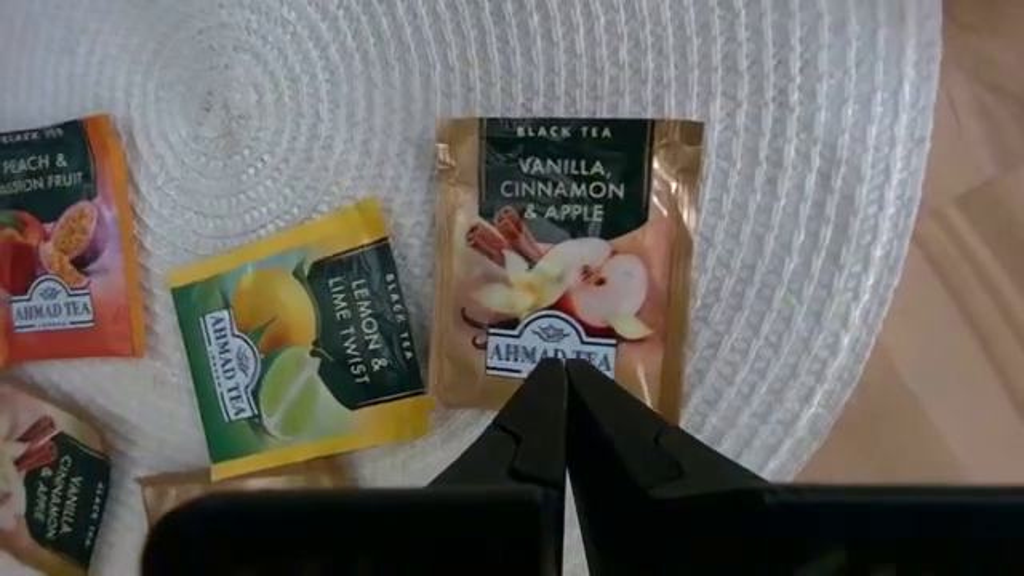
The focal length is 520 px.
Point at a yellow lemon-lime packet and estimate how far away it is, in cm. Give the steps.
Pixel: (304, 346)
Edges: (275, 233), (325, 455)
Apparent size = sqrt((325 - 275)^2 + (455 - 233)^2) = 228 px
True size ≈ 6.5 cm
Depth = focal length * true size / apparent size = 520 * 6.5 / 228 = 14.8 cm
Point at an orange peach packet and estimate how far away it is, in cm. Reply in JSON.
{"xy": [55, 240], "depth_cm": 16.5}
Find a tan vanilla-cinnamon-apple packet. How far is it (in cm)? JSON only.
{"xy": [570, 255], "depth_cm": 12.8}
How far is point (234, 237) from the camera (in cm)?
15.4
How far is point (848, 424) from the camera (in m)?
0.121
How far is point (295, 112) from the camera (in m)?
0.147
